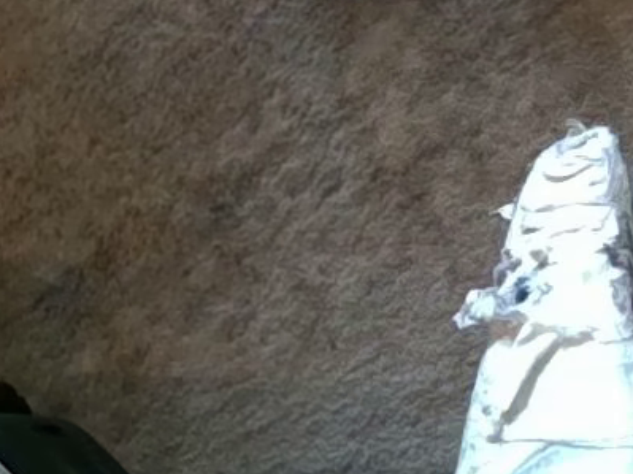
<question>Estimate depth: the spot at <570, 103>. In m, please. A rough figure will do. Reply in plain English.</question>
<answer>Roughly 0.62 metres from the viewpoint.</answer>
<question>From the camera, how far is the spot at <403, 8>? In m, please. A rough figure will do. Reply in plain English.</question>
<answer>About 0.65 metres from the camera.</answer>
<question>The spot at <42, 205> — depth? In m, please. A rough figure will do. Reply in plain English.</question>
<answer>About 0.68 metres from the camera.</answer>
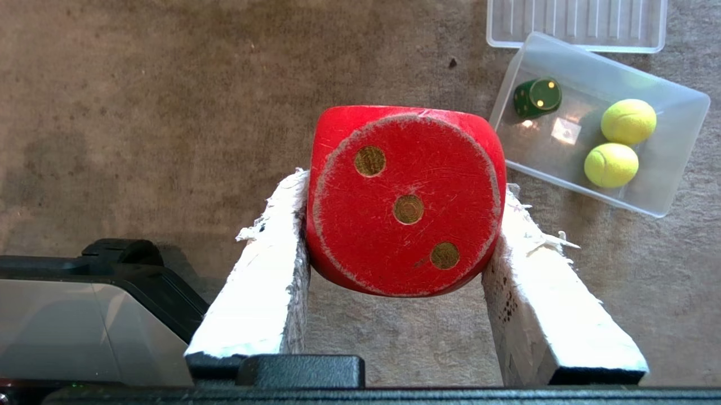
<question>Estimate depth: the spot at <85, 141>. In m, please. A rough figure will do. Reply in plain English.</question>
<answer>Roughly 0.56 metres from the viewpoint.</answer>
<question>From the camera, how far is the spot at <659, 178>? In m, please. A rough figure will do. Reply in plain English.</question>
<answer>About 0.50 metres from the camera.</answer>
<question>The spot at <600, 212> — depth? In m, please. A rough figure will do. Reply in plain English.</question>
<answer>About 0.56 metres from the camera.</answer>
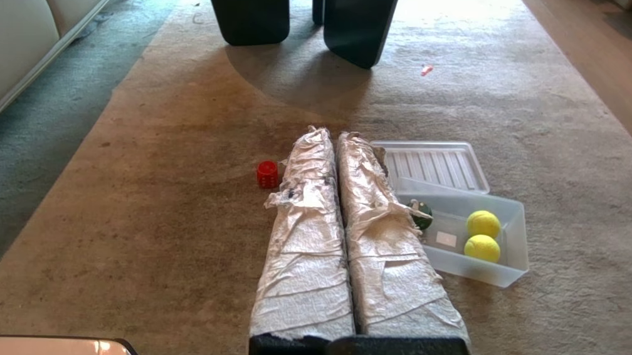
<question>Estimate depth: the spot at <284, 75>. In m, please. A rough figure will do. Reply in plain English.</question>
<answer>Roughly 1.32 metres from the viewpoint.</answer>
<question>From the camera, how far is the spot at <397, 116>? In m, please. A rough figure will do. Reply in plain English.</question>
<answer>About 1.19 metres from the camera.</answer>
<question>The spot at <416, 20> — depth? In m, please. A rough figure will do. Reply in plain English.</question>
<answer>About 1.63 metres from the camera.</answer>
